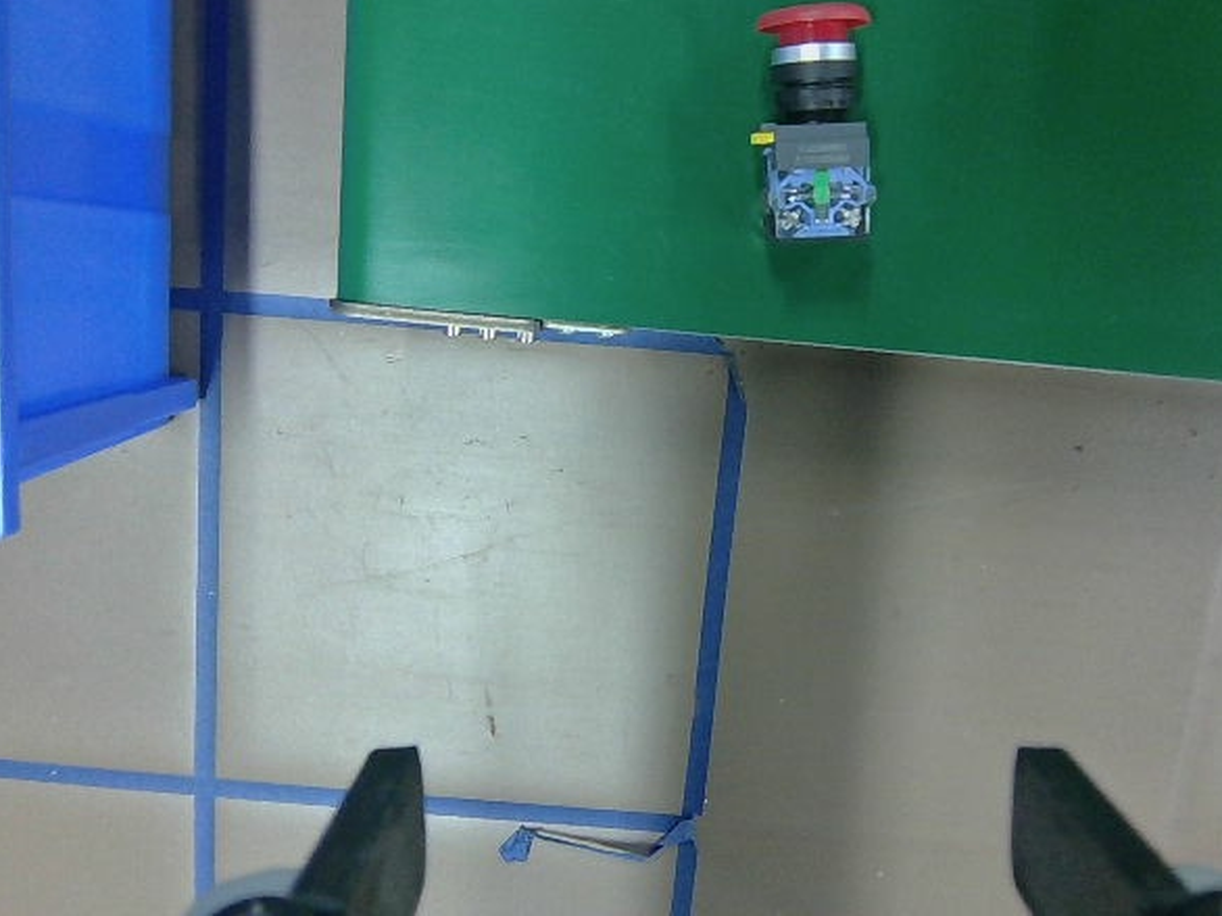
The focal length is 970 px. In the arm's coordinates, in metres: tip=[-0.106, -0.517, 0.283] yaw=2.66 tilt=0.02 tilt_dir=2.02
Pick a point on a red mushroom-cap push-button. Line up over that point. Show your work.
Red mushroom-cap push-button: at (814, 122)
Where the gripper would land: (674, 465)
Offset right in the image ≈ 0.051 m
Offset up in the image ≈ 0.140 m
Image right, in the arm's axes = (cos(yaw), sin(yaw)) = (cos(2.66), sin(2.66)) = (-0.886, 0.463)
Image up, in the arm's axes = (-sin(yaw), cos(yaw)) = (-0.463, -0.886)
Move = offset right * image right + offset up * image up = 0.051 * (-0.886, 0.463) + 0.140 * (-0.463, -0.886) = (-0.110, -0.100) m
New position = tip + move = (-0.106, -0.517) + (-0.110, -0.100) = (-0.216, -0.617) m
Distance to move = sqrt((-0.110)^2 + (-0.100)^2) = 0.149 m
Lined up before moving (within 0.02 m)? 0.149 >= 0.02, so no
